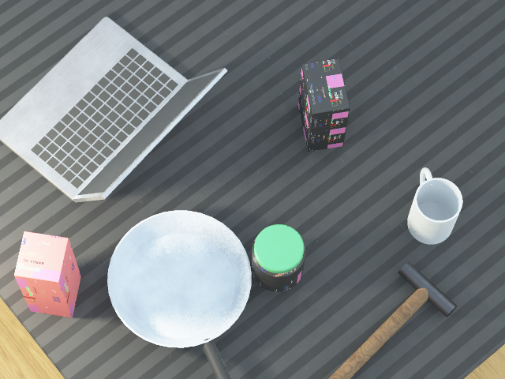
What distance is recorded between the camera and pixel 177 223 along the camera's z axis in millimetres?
2407

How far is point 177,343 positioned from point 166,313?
6.6 cm

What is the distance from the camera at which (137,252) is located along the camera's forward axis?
2405mm

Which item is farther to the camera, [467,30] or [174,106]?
[467,30]

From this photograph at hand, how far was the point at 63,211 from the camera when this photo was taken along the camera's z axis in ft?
7.995

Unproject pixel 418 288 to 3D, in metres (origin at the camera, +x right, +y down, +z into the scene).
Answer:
(0.279, 0.167, 2.373)

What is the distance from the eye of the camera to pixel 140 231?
2.390 metres

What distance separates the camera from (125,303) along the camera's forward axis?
2366mm

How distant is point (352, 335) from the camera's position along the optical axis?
7.749ft

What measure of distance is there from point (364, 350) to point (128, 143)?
0.544 m

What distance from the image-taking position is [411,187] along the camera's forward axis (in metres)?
2.461

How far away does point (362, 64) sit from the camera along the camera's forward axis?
2548 millimetres

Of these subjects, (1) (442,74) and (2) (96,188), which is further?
(1) (442,74)

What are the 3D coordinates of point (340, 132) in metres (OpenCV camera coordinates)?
(0.151, -0.098, 2.427)

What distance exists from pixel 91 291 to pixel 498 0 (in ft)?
3.013

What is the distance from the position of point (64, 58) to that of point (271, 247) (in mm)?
543
